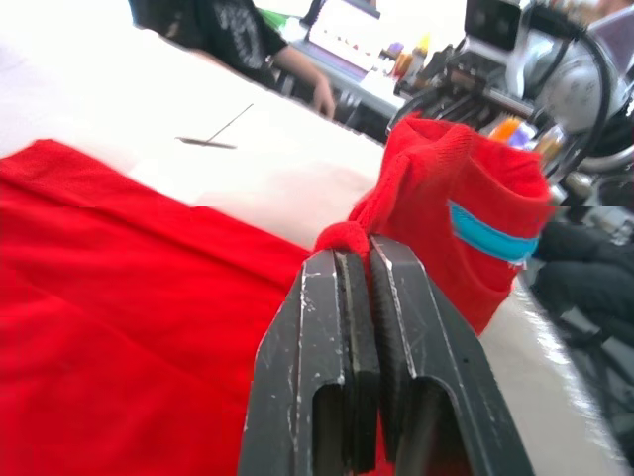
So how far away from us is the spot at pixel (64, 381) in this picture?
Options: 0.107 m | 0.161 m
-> 0.161 m
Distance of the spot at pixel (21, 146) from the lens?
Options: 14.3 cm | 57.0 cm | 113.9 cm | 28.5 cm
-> 28.5 cm
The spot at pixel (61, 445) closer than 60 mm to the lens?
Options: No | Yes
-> No
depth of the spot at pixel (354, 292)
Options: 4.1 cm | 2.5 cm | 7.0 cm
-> 7.0 cm
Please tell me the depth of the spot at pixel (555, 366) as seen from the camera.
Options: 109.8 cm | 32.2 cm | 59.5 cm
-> 32.2 cm
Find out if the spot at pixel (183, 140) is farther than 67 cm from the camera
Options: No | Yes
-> No
